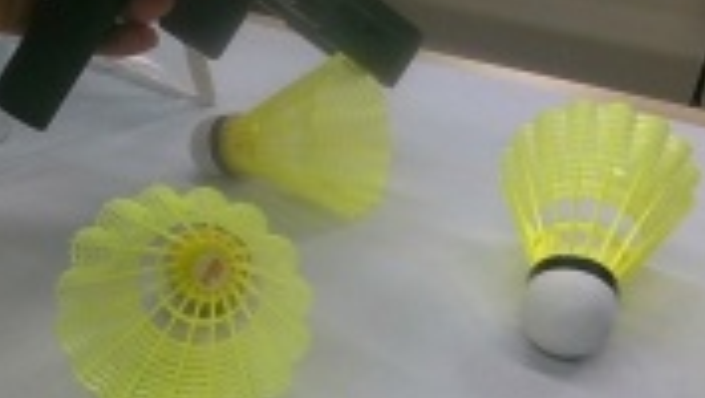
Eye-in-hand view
farther one between the point at (x=575, y=300) and the skirt at pixel (x=304, y=133):
skirt at pixel (x=304, y=133)
farther one between the point at (x=695, y=324) and the point at (x=264, y=320):
point at (x=695, y=324)
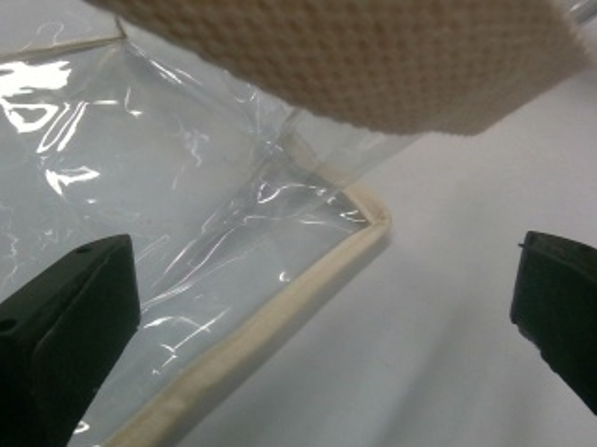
farther one between the beige bag strap at pixel (x=374, y=56) and the point at (x=17, y=90):
point at (x=17, y=90)
farther one between the point at (x=21, y=162) and the point at (x=178, y=421):
point at (x=21, y=162)
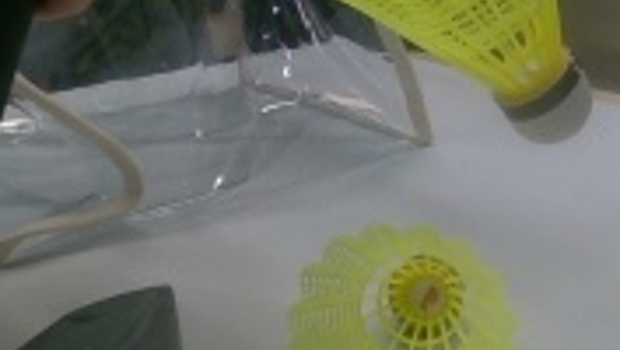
farther one between the point at (x=15, y=54) and the point at (x=285, y=302):
point at (x=285, y=302)
farther one between the point at (x=302, y=22) and the point at (x=43, y=134):
point at (x=43, y=134)
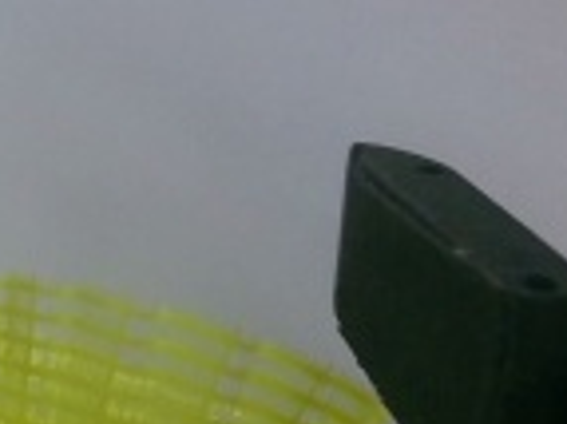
farther one between the point at (x=469, y=9) and the point at (x=144, y=45):
point at (x=469, y=9)
